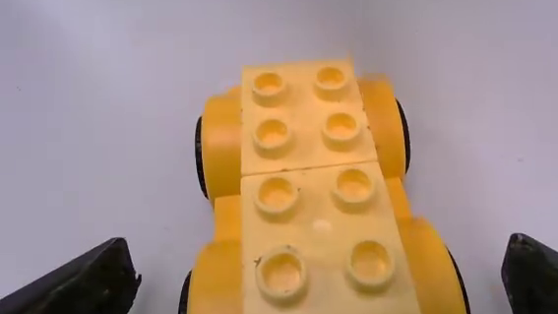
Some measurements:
Q1. Going 4 cm along the direction the fingers point: short of the block near (302, 112) still? Write 1 for yes and 0 for no.
A1. 0

